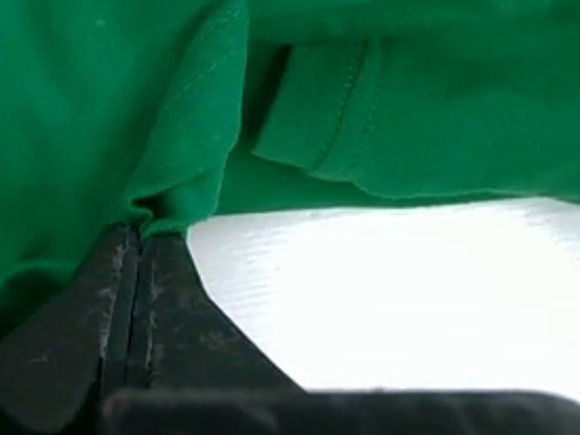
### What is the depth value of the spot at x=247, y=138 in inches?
8.5 inches

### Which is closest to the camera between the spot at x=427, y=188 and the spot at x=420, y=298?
the spot at x=427, y=188

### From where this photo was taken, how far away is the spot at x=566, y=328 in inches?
11.3 inches

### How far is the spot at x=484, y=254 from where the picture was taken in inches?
10.7 inches

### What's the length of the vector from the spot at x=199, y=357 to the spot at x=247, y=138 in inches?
5.3 inches

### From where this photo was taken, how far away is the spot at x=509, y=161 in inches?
8.4 inches

